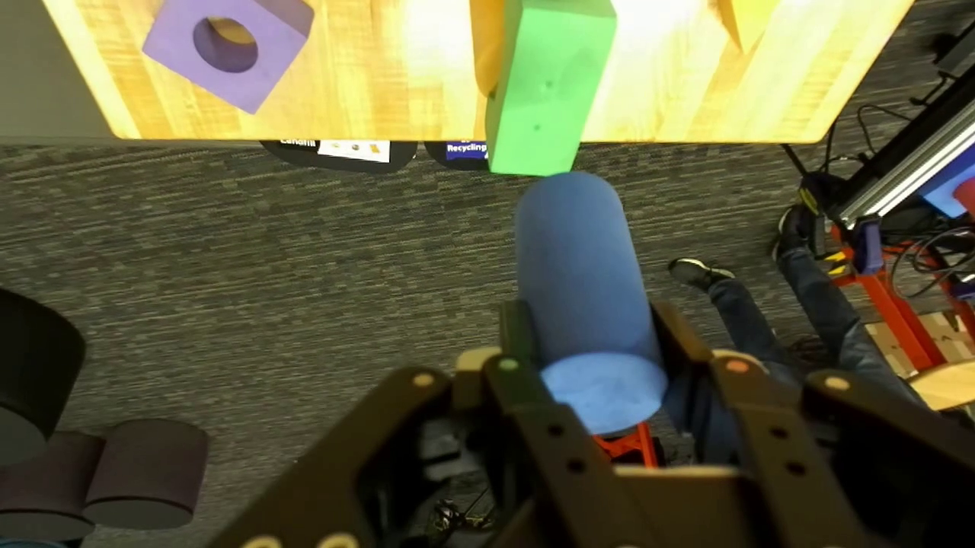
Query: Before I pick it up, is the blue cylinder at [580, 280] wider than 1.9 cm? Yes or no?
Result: Yes
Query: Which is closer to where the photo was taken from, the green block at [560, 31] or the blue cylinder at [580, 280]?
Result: The blue cylinder is the nearer one.
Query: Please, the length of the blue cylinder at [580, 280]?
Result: close to 8.2 cm
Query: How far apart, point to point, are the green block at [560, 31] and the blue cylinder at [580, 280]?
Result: Somewhere around 10.2 cm.
